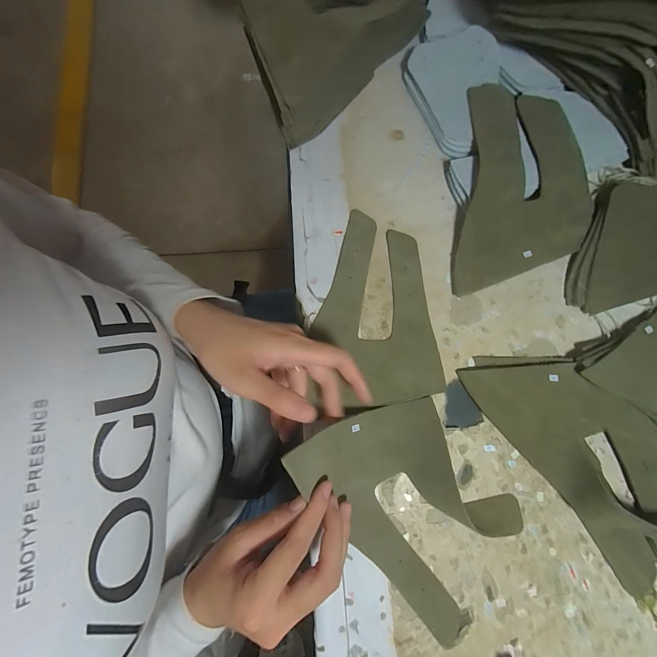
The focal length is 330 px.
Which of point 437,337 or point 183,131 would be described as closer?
point 437,337

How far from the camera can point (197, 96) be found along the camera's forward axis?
1326 mm

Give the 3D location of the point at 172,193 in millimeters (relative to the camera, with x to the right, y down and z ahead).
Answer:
(-570, -499, 1201)

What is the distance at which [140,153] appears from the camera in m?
1.260

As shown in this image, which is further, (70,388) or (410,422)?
(410,422)

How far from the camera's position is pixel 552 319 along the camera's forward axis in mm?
310

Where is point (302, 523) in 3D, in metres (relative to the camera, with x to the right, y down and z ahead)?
(-0.016, 0.127, 0.221)

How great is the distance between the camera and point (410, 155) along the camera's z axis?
338 mm

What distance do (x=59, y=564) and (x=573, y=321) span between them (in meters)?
0.403

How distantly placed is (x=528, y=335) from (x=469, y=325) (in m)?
0.057

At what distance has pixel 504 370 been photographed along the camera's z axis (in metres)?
0.294

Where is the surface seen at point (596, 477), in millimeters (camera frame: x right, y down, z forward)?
(219, 121, 268)

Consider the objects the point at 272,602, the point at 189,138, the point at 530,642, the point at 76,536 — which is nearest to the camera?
the point at 76,536

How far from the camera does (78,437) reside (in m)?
0.167

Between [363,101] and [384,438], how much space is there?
34.5 centimetres

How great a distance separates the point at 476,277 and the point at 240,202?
42.68 inches

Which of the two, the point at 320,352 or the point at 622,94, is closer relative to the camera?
the point at 320,352

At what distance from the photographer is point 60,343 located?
0.557 ft

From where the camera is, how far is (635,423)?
285 millimetres

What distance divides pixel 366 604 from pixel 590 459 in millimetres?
218

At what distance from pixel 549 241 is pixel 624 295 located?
8.2cm

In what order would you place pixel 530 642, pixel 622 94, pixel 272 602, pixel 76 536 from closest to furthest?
pixel 76 536 → pixel 272 602 → pixel 530 642 → pixel 622 94

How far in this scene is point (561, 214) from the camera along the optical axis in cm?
31.6
